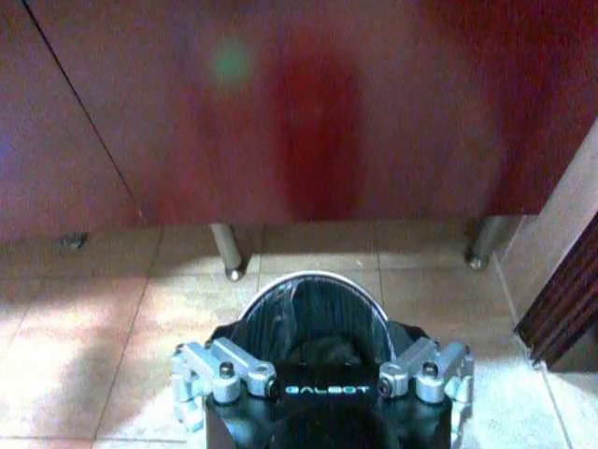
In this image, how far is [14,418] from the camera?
2.251ft
